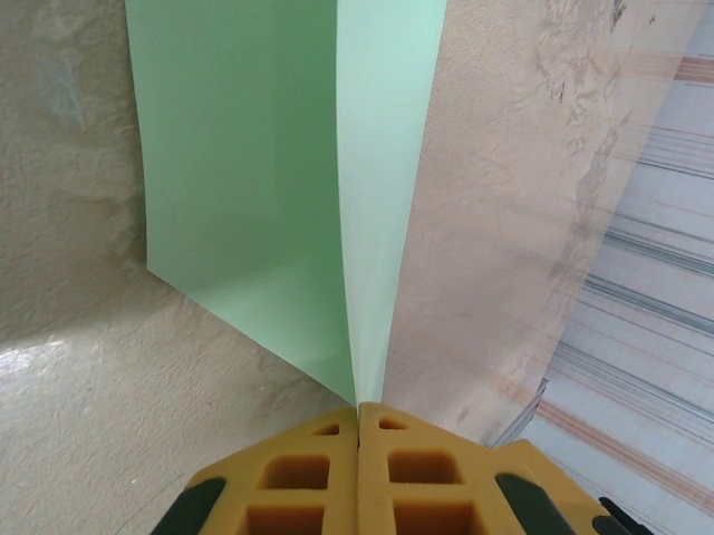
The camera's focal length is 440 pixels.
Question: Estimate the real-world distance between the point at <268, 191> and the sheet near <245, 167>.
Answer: A straight line from the point at <268, 191> to the sheet near <245, 167> would be 6 mm long.

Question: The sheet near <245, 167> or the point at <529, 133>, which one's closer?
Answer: Of the point at <529, 133> and the sheet near <245, 167>, nearest the camera position is the sheet near <245, 167>.

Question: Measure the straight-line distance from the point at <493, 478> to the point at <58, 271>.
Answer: The direct distance between the point at <493, 478> and the point at <58, 271> works out to 84 mm.

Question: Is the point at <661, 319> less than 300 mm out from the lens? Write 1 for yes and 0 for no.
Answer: 0

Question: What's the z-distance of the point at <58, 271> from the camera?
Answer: The z-distance from the camera to the point at <58, 271> is 82 mm.

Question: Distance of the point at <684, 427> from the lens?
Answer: Looking through the camera, the point at <684, 427> is about 581 mm away.

